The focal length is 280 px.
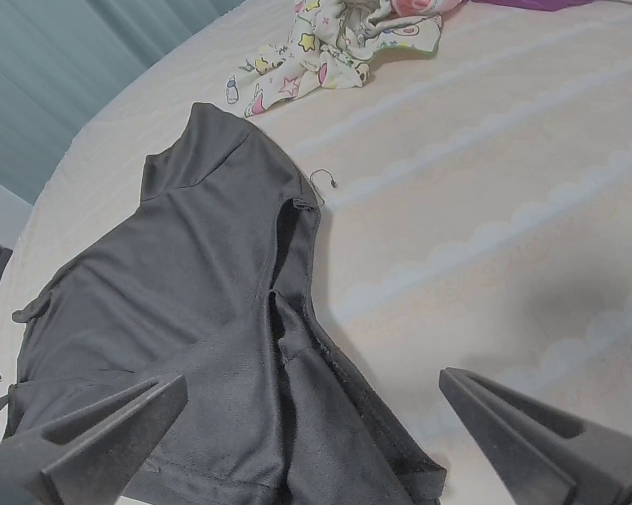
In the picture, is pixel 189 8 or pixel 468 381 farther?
pixel 189 8

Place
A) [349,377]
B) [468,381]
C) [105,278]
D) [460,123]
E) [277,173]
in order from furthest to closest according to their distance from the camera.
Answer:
[105,278] → [277,173] → [460,123] → [349,377] → [468,381]

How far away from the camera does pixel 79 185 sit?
56.4cm

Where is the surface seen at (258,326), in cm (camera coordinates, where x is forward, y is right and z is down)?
(17.3, -3.6, 4.7)

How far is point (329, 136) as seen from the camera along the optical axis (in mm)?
242

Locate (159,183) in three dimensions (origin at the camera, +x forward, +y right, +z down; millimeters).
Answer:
(324, -203, -89)

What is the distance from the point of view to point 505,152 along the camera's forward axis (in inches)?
6.52

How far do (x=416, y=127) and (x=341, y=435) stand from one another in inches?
8.56

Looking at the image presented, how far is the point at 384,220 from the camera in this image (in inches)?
7.20

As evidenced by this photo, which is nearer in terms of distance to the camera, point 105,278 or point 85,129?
point 105,278

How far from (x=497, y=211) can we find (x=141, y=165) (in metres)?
0.490

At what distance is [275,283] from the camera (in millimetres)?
184

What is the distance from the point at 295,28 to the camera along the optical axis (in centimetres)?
26.2

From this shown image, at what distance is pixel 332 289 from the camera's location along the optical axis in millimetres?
176

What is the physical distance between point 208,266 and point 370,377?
0.506 ft

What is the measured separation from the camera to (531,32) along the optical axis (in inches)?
7.90

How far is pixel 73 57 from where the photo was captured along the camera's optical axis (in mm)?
1004

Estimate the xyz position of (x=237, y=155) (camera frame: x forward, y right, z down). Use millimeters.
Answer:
(269, -80, -99)

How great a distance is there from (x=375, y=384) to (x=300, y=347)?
47 mm

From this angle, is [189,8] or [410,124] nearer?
[410,124]

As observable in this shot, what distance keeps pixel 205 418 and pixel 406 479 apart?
12.4 centimetres

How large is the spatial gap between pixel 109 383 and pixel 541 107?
0.435m

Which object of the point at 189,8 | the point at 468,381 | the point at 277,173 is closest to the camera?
the point at 468,381
